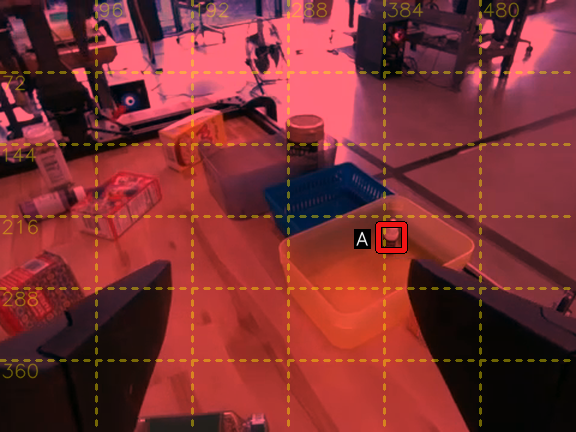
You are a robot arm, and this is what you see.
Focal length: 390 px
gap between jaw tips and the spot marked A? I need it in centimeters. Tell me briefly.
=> approx 40.5 centimetres
